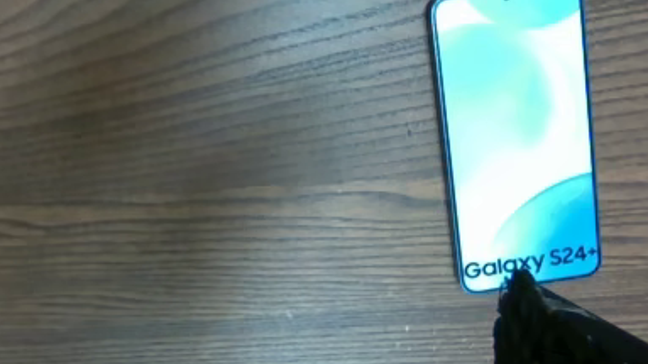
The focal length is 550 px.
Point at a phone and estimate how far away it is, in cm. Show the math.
Pixel: (508, 29)
Edges: (442, 142), (591, 128)
Span in pixels = sqrt((591 - 442)**2 + (142 - 128)**2) = 150 px
True span ~ 7.7 cm
Depth = focal length * true span / span in pixels = 550 * 7.7 / 150 = 28.2 cm
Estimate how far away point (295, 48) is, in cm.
28.0
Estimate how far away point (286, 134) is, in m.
0.29
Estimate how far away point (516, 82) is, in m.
0.28
